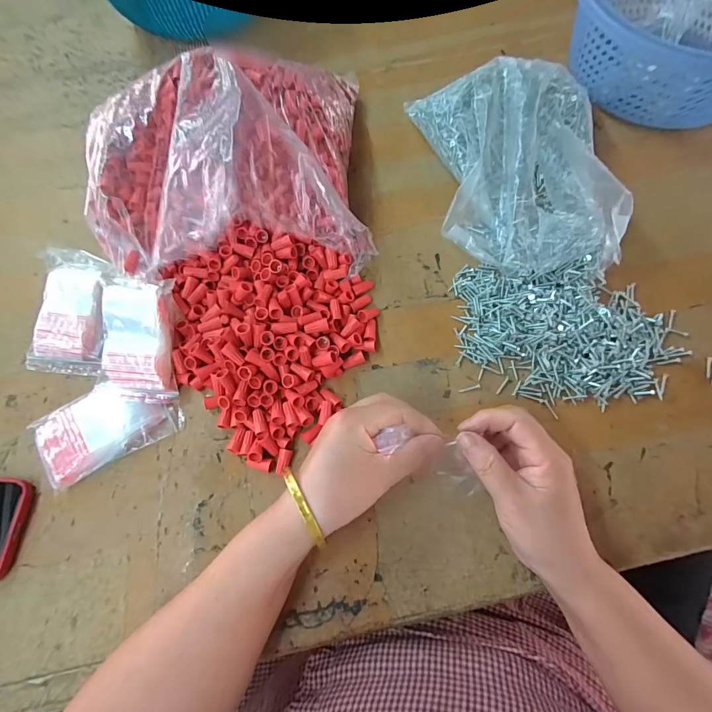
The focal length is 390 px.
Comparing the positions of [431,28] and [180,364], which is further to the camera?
[431,28]

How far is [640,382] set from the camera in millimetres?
355

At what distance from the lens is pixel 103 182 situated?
364 mm

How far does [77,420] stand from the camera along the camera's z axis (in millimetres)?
350

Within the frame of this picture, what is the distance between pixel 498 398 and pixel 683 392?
16.5cm

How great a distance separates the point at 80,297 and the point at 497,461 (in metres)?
0.406

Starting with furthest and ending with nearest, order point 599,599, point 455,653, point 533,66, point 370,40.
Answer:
1. point 370,40
2. point 533,66
3. point 455,653
4. point 599,599

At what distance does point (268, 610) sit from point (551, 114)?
53.1cm

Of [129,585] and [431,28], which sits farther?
[431,28]

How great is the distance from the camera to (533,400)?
0.357 m

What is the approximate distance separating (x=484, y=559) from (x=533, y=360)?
0.590ft

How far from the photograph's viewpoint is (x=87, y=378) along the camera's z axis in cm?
38.7

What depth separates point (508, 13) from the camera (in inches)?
21.80

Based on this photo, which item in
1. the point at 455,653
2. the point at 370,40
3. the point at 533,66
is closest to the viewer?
the point at 455,653

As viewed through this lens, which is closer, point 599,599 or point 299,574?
point 599,599

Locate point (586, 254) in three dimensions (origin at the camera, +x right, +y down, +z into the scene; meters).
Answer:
(0.229, -0.101, 0.388)

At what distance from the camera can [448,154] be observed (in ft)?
1.404

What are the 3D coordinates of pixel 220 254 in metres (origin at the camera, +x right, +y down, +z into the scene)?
(-0.131, -0.098, 0.377)

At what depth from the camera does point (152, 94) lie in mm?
377

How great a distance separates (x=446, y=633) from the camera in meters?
0.320

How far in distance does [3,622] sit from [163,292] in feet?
0.964

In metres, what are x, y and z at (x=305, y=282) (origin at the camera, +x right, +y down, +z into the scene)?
(-0.048, -0.070, 0.375)

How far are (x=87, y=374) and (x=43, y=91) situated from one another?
16.52 inches
